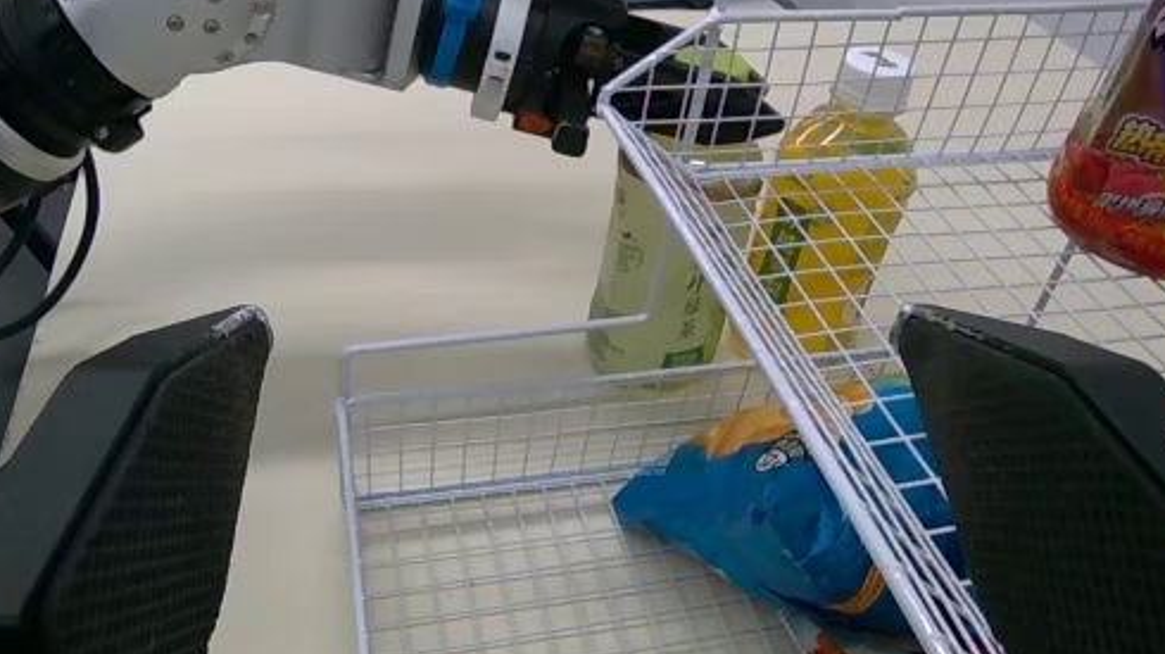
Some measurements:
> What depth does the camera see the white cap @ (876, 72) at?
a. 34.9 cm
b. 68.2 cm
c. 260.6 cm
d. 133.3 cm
a
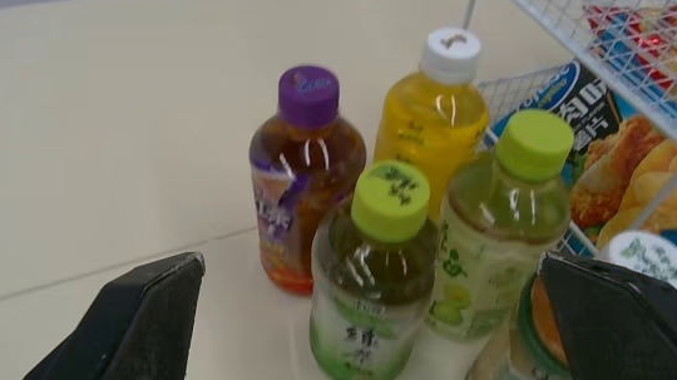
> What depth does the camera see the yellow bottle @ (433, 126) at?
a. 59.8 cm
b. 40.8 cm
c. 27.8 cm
c
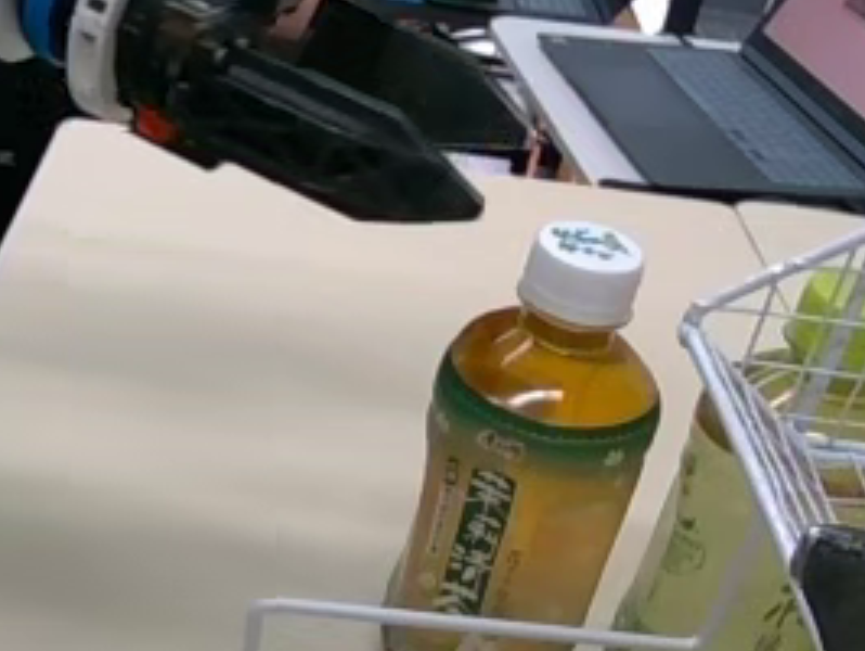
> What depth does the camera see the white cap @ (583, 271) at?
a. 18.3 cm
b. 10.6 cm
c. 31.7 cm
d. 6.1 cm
c
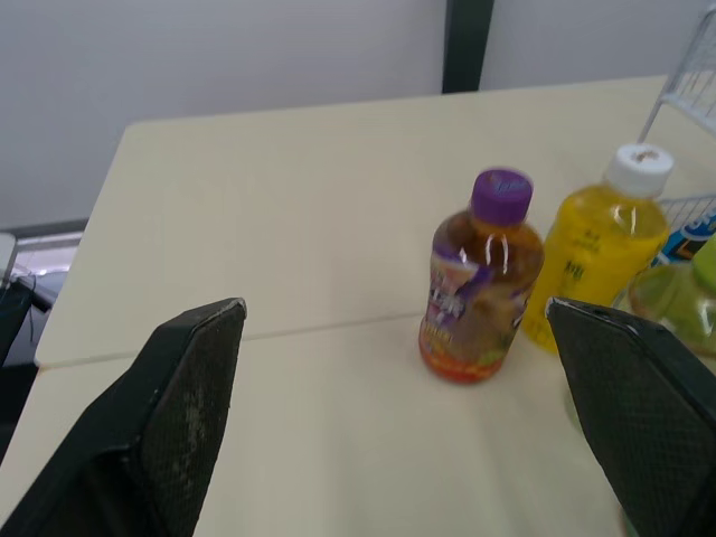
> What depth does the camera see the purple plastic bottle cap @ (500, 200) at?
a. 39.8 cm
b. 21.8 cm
b
